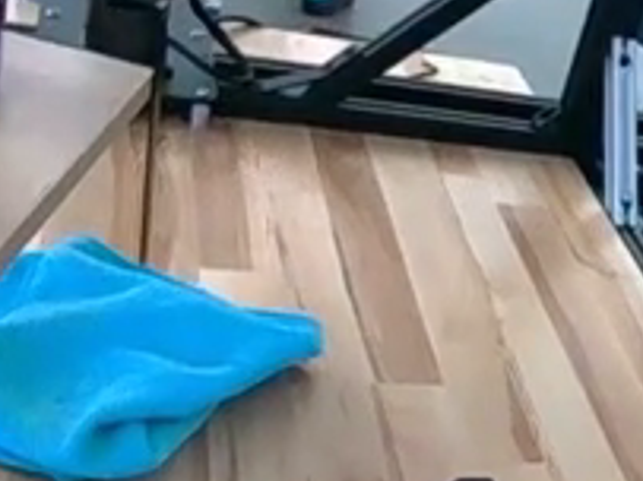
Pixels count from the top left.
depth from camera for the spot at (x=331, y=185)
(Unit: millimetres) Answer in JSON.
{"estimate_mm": 774}
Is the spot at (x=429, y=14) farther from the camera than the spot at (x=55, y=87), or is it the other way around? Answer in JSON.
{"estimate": "spot at (x=429, y=14)"}
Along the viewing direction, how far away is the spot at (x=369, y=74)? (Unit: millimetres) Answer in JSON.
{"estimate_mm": 849}
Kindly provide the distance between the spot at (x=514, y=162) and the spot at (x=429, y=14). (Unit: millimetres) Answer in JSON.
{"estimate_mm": 139}
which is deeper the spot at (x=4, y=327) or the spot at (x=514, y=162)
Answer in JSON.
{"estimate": "spot at (x=514, y=162)"}
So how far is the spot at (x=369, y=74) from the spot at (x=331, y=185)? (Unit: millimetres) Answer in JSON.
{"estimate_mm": 123}
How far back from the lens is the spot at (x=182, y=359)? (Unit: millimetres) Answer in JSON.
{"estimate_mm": 525}
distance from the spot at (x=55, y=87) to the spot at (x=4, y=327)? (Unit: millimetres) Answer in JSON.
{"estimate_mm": 115}
